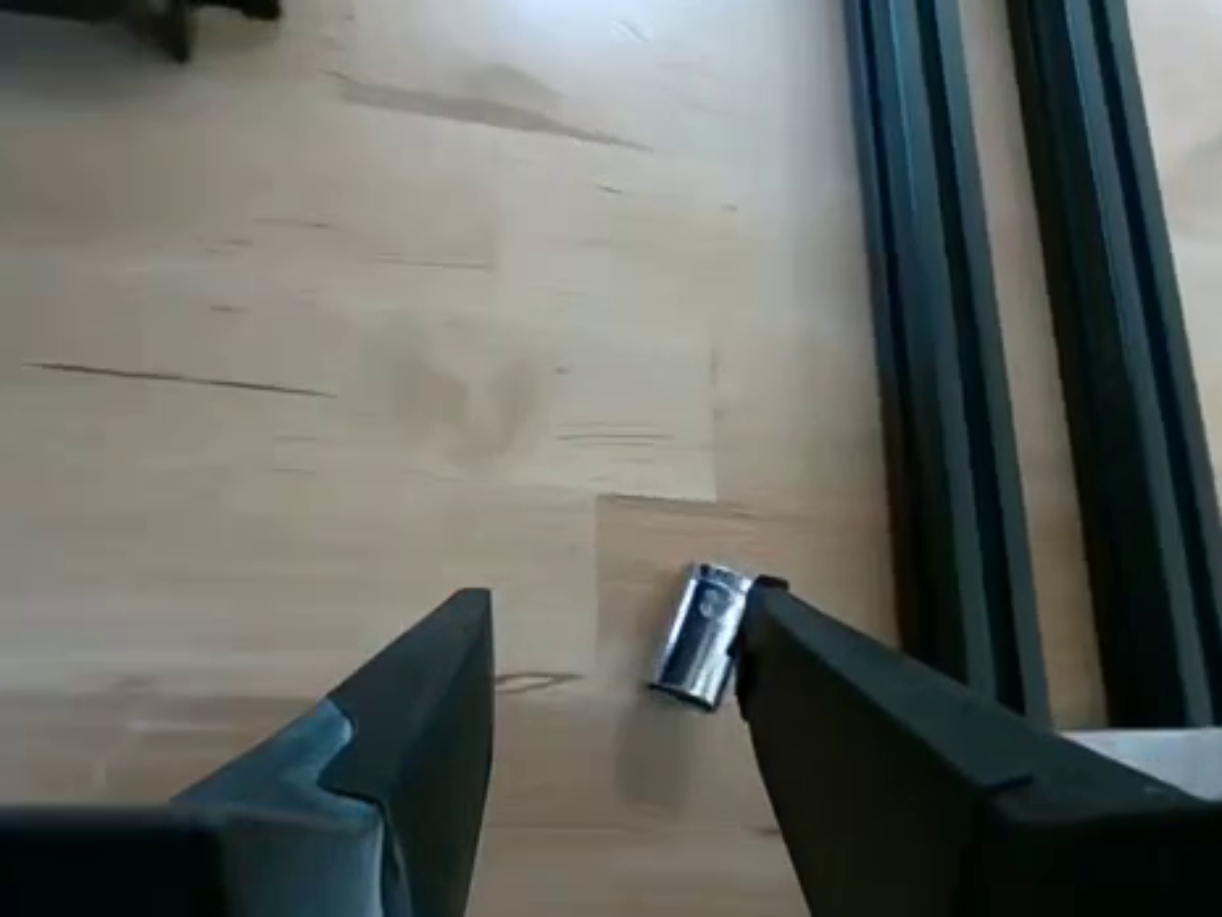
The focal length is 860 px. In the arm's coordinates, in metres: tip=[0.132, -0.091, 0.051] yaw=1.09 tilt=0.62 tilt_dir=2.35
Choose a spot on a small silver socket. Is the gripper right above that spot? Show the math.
Small silver socket: pixel (699, 636)
Where the gripper would land: (522, 644)
Offset right in the image: about 0.034 m
Offset up in the image: about 0.002 m
Image right, in the arm's axes = (cos(yaw), sin(yaw)) = (cos(1.09), sin(1.09)) = (0.462, 0.887)
Image up, in the arm's axes = (-sin(yaw), cos(yaw)) = (-0.887, 0.462)
Move = offset right * image right + offset up * image up = 0.034 * (0.462, 0.887) + 0.002 * (-0.887, 0.462) = (0.014, 0.031) m
New position = tip + move = (0.132, -0.091) + (0.014, 0.031) = (0.146, -0.060) m
Length of the move = sqrt(0.014^2 + 0.031^2) = 0.034 m
Lined up (within 0.02 m)? 0.034 >= 0.02, so no
